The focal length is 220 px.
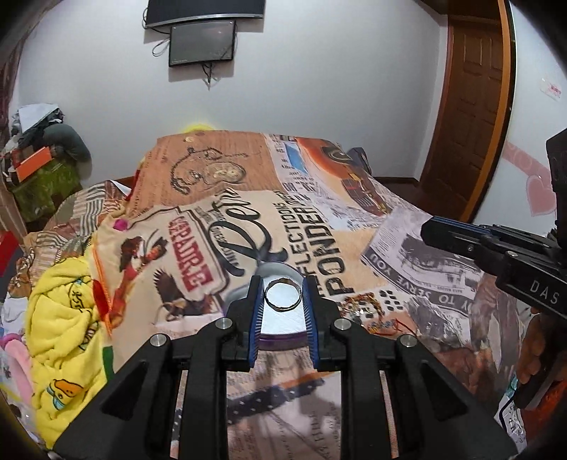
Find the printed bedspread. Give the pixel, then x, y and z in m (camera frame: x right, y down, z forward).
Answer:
(407, 255), at (0.218, 0.048, 0.342)

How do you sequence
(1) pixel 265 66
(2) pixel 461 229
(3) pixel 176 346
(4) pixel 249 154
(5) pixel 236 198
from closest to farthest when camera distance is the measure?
1. (3) pixel 176 346
2. (2) pixel 461 229
3. (5) pixel 236 198
4. (4) pixel 249 154
5. (1) pixel 265 66

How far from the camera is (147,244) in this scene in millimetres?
320

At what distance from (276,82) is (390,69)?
0.981 metres

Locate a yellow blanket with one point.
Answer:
(67, 318)

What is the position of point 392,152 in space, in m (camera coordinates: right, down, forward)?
(1.019, -0.718, 1.789)

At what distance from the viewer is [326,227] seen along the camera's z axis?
1.148 ft

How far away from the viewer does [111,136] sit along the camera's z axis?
3.422ft

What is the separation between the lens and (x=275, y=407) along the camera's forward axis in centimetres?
14.6

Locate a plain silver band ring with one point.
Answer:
(282, 296)

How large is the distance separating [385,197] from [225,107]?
1.160 metres

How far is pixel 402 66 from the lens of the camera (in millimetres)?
1256

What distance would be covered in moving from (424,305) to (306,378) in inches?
8.35

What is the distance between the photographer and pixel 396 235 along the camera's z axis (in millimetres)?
369

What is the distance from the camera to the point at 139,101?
99.4cm

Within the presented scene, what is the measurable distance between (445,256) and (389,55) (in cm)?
178.4

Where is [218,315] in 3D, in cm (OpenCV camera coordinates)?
(-7.5, 9.9, 22.4)

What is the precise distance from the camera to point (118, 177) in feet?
4.040

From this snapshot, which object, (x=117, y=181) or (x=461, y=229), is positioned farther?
(x=117, y=181)

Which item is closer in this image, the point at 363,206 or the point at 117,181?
the point at 363,206
